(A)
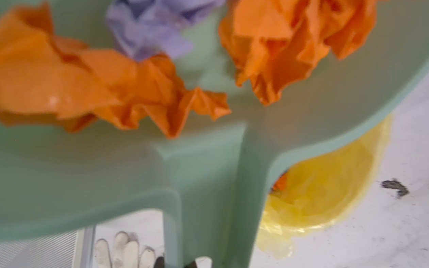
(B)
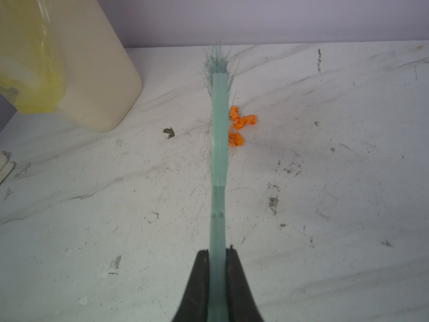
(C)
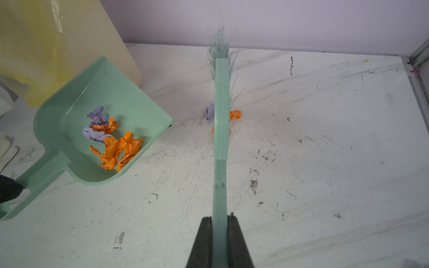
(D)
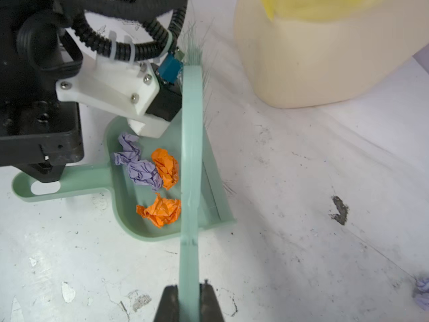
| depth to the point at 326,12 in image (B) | 39.7 cm |
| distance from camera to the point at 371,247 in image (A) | 37.3 cm |
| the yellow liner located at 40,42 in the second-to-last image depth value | 25.4 cm |
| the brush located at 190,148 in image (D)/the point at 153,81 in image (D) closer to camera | The brush located at 190,148 in image (D) |
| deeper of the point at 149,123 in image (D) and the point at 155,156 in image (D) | The point at 155,156 in image (D) |
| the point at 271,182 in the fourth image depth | 28.6 cm |
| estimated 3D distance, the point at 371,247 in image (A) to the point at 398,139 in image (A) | 15.6 cm |
